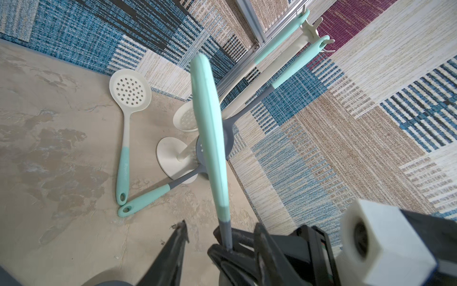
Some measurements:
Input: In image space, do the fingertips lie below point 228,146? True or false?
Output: true
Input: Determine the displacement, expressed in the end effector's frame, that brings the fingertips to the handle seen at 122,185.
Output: left: 17.7 centimetres, down: 11.3 centimetres and forward: 16.1 centimetres
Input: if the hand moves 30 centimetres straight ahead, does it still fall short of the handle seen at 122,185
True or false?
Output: false
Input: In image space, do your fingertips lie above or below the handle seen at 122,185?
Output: below
